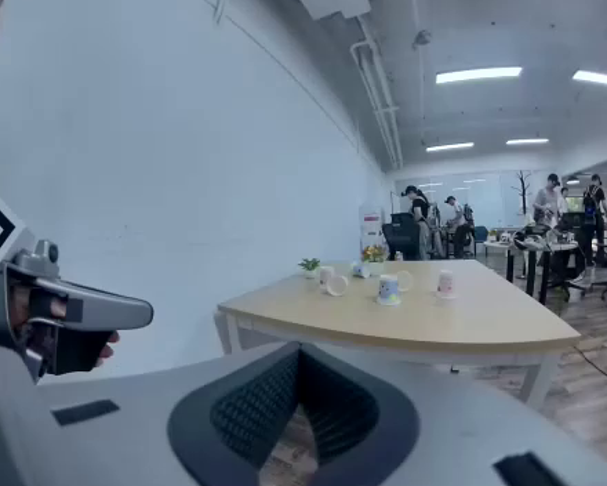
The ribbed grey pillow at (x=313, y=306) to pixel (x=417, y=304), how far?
This photo doesn't show any ribbed grey pillow.
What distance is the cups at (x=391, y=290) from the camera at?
In camera coordinates, the cups at (x=391, y=290) has a depth of 61 cm.
